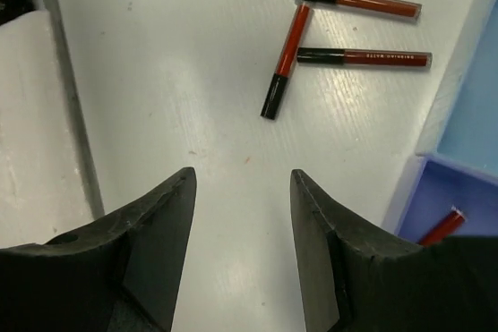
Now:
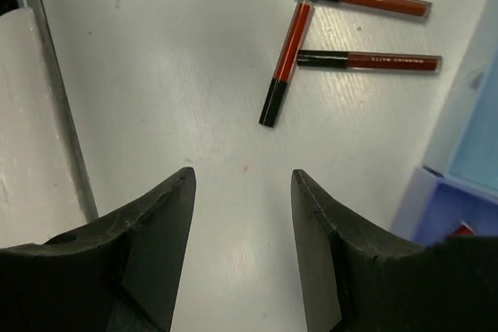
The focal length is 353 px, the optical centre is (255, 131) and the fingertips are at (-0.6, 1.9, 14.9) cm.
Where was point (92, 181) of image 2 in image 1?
[99, 174]
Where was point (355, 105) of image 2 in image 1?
[351, 99]
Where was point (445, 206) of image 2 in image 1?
[435, 192]
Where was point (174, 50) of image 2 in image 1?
[181, 50]
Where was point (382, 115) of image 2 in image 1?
[377, 109]
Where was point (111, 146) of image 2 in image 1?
[119, 140]
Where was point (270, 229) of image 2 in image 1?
[270, 220]
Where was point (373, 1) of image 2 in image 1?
[367, 3]
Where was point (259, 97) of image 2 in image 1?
[261, 92]
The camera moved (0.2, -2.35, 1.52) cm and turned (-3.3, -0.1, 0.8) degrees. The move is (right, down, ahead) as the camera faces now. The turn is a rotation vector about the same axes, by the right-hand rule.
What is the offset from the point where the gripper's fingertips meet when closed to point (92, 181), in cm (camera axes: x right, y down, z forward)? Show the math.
Match in image 1: (99, 174)
Lens distortion: small
Without the rotation = (99, 174) rotated by (3.3, 0.1, -0.8) degrees = (101, 156)
Parallax in y = 156 - 181 = -25 px
Pixels from centre = 156 - 131 = 25 px
Depth = (focal length * move down - pixels from centre * move ahead) / parallax = (353 * (-2.35) - 25 * 1.52) / (-25) = (-829.55 - 38) / (-25) = -867.55 / (-25) = 34.7 cm
Right of the camera = (x - centre x) * depth / focal length = (92 - 255) * 34.7 / 353 = -16.0 cm
Down from the camera = (y - centre y) * depth / focal length = (181 - 131) * 34.7 / 353 = 4.9 cm
From the fingertips = (right, down, depth) - fingertips = (-16.0, 4.9, 34.7) - (-0.6, 1.9, 14.9) = (-15.4, 3.0, 19.8) cm
Between the fingers? no
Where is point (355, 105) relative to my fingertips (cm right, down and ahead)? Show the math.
Match in image 1: (351, 99)
Lens distortion: small
Without the rotation = (351, 99) rotated by (3.3, 0.1, -0.8) degrees = (352, 77)
Parallax in y = 77 - 105 = -28 px
Pixels from centre = 77 - 131 = -54 px
Depth = (focal length * move down - pixels from centre * move ahead) / parallax = (353 * (-2.35) - (-54) * 1.52) / (-28) = (-829.55 - (-82.08)) / (-28) = -747.47 / (-28) = 26.7 cm
Right of the camera = (x - centre x) * depth / focal length = (355 - 255) * 26.7 / 353 = 7.6 cm
Down from the camera = (y - centre y) * depth / focal length = (105 - 131) * 26.7 / 353 = -2.0 cm
From the fingertips = (right, down, depth) - fingertips = (7.6, -2.0, 26.7) - (-0.6, 1.9, 14.9) = (8.2, -3.9, 11.8) cm
Between the fingers? no
